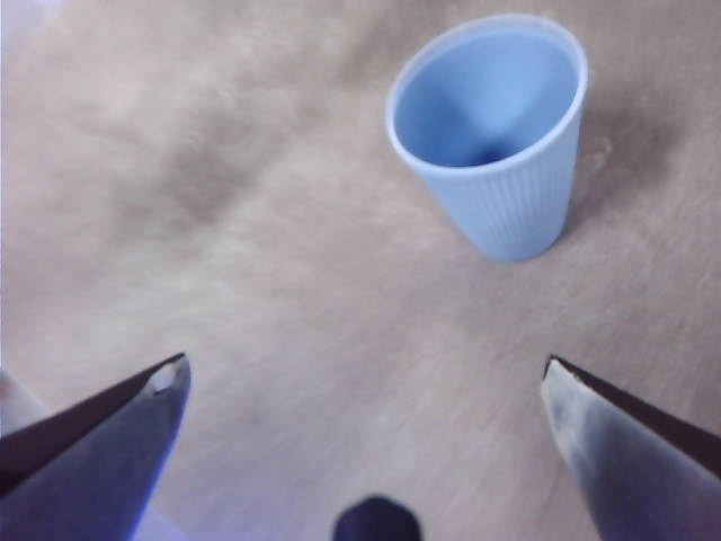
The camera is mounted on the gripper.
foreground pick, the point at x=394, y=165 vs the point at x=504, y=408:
the point at x=504, y=408
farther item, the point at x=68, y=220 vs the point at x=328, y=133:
the point at x=68, y=220
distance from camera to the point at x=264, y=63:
47.0 cm
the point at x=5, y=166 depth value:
57.5 cm
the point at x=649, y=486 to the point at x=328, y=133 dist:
34.9 cm
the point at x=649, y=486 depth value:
9.3 cm
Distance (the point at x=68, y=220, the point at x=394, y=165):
32.6 cm
